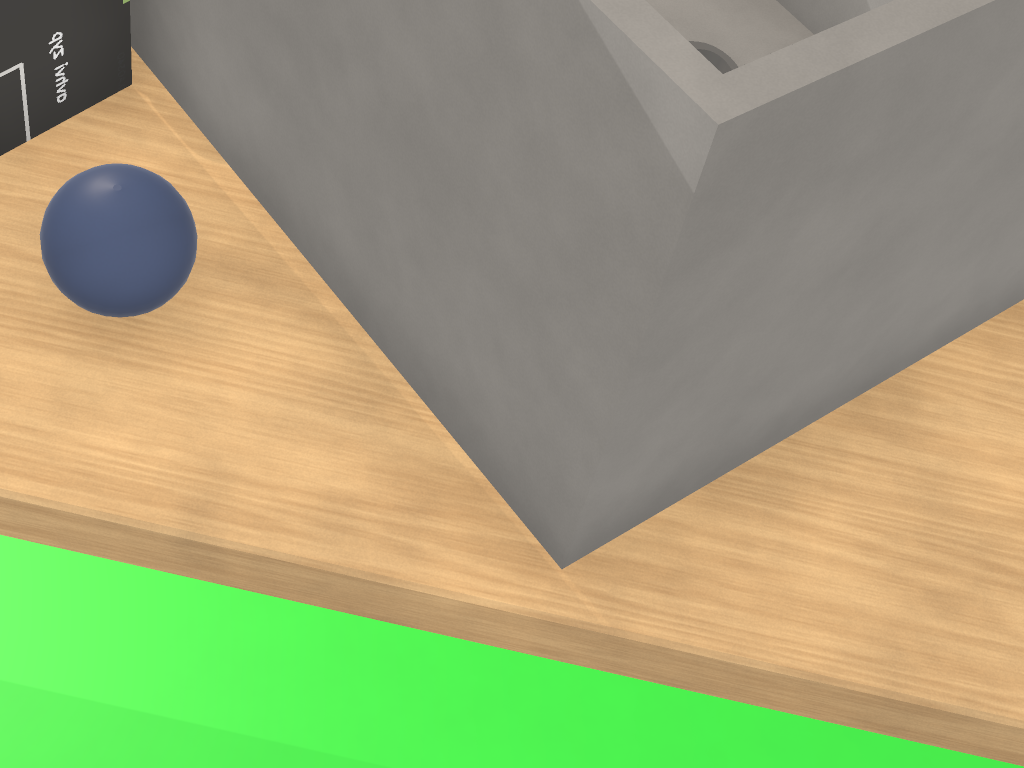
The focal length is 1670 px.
Question: What's the straight distance from the ball near x=118, y=240 over to the point at x=661, y=174 in cm? Answer in a sentence.
Answer: The direct distance between the ball near x=118, y=240 and the point at x=661, y=174 works out to 22.7 centimeters.

Question: Distance of the point at x=503, y=478 from the lens in cm? Answer in a sentence.
Answer: The point at x=503, y=478 appears at a camera distance of 60.5 centimeters.

Question: Give the depth of the point at x=661, y=174 relative to the camera. In cm, please. Answer in a sentence.
Answer: In this image, the depth of the point at x=661, y=174 is roughly 45.3 centimeters.

Question: What's the distance from my viewpoint to the point at x=299, y=149 in cm? Answer in a sentence.
Answer: In camera coordinates, the point at x=299, y=149 has a depth of 62.9 centimeters.

Question: Which is closer to the camera if you compare the point at x=567, y=146 and the point at x=25, y=169? Answer in a sentence.
Answer: Depth-wise, of the point at x=567, y=146 and the point at x=25, y=169, the nearer is the point at x=567, y=146.

